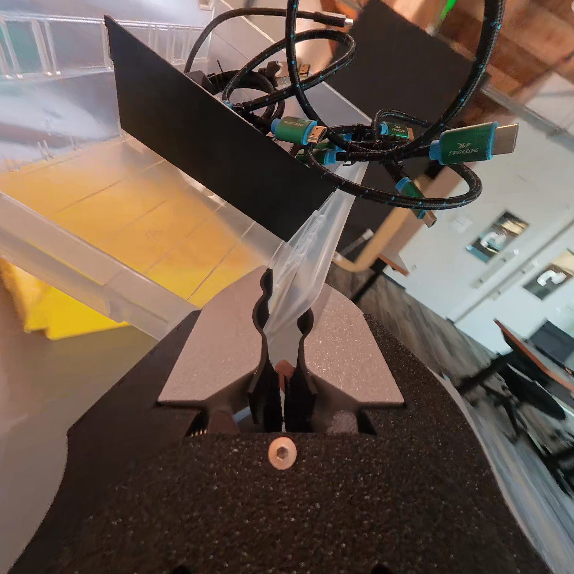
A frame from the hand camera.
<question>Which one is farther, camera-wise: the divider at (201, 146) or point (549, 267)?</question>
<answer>point (549, 267)</answer>
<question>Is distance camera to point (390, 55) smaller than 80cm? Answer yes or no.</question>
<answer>yes</answer>
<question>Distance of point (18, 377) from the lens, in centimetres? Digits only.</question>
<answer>22.4</answer>
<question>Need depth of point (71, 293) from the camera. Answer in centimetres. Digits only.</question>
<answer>12.2</answer>
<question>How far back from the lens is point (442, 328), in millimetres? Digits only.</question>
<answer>4044</answer>
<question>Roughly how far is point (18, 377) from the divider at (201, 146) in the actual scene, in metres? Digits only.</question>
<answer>0.269</answer>
